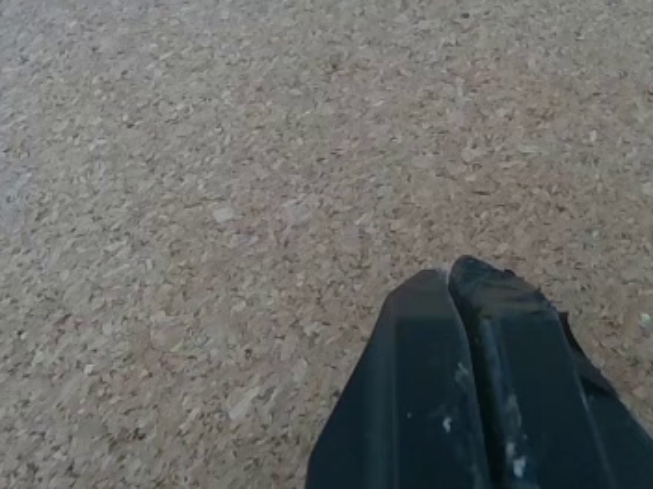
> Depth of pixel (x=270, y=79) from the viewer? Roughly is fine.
15 cm.
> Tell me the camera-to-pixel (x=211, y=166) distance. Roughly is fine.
13 cm.
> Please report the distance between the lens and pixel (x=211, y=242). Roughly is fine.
12 cm.
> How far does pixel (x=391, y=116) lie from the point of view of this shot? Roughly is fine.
13 cm.
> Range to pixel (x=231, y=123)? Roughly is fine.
14 cm.
